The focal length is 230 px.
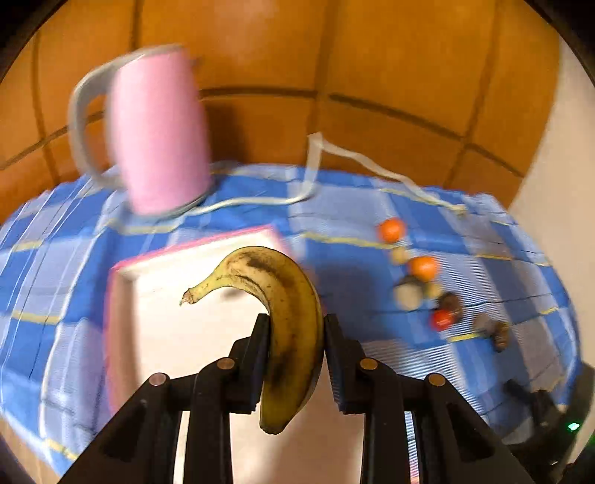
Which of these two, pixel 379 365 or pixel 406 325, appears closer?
pixel 379 365

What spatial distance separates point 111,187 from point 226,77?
0.301 meters

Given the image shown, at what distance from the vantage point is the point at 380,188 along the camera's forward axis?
1.366 feet

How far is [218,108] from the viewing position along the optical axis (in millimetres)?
352

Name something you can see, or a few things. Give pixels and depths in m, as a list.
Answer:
- spotted banana [290,317]: 0.108 m
- pink-edged white box [167,320]: 0.192 m

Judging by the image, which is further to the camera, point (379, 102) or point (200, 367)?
point (379, 102)

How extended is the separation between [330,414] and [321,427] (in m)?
0.014

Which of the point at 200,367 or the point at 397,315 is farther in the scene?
the point at 397,315

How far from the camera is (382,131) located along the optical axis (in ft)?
1.330

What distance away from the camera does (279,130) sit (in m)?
0.401

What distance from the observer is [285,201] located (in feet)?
1.123

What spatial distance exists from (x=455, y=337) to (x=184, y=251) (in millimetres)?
335

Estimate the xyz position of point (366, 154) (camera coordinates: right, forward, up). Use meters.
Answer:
(0.154, 0.445, 0.229)

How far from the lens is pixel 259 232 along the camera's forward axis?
0.826ft

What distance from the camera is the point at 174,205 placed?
0.935ft

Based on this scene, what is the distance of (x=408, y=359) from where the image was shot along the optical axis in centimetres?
19.8

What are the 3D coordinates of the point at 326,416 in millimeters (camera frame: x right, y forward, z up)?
(25, 153, -127)

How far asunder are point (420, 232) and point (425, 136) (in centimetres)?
25.6
